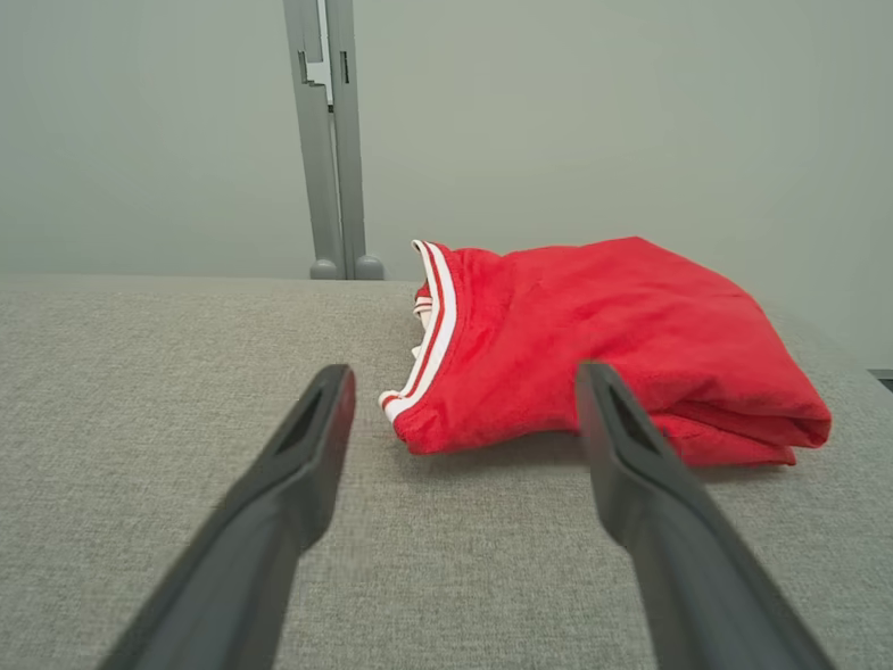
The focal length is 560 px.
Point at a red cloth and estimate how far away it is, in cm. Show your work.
Location: (538, 309)
Opposite edges: (423, 341), (788, 356)
Size in pixels = sqrt((788 - 423)**2 + (356 - 341)**2) = 365 px
Real size ~ 17.6 cm
Distance = focal length * real size / size in pixels = 560 * 17.6 / 365 = 27.0 cm
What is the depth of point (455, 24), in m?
0.628
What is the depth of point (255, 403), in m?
0.302
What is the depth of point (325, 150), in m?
0.697
